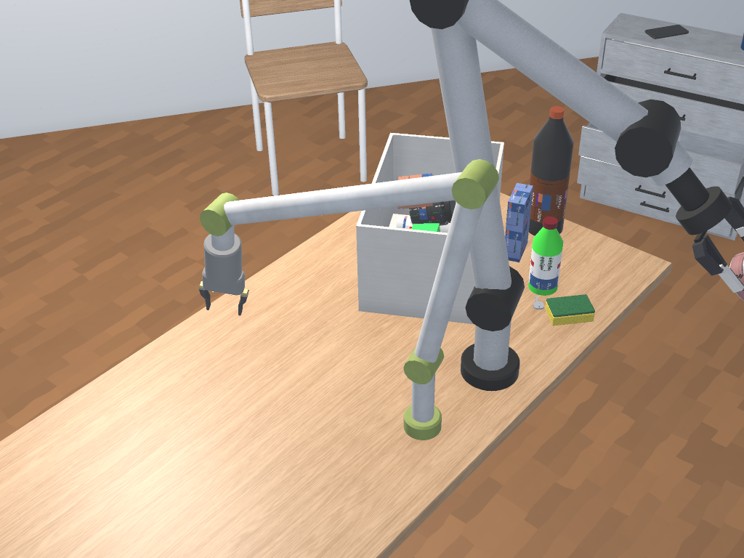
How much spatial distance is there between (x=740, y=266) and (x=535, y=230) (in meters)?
0.756

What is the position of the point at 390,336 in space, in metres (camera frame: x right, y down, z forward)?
(0.038, 0.119, 2.031)

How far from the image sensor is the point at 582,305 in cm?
205.5

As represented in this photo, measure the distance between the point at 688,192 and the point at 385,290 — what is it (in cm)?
70.7

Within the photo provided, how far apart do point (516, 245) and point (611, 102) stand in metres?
0.726

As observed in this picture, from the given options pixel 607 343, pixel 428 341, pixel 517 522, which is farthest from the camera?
pixel 607 343

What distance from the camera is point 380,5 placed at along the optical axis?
4.622 m

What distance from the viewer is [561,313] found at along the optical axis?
6.678 ft

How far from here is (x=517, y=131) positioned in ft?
14.760

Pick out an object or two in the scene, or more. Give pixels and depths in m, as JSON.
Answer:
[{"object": "box", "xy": [518, 221], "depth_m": 2.160}, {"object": "bottle", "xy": [546, 259], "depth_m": 2.071}]

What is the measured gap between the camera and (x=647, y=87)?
3806 millimetres

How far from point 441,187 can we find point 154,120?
3419 millimetres

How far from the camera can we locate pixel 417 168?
7.521 feet

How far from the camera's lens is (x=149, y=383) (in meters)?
1.931

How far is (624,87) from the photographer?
3.626m

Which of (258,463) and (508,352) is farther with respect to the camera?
(508,352)

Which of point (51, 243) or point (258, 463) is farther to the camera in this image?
point (51, 243)

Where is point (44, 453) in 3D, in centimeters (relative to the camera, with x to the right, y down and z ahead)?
(-59.5, 31.6, 179.3)
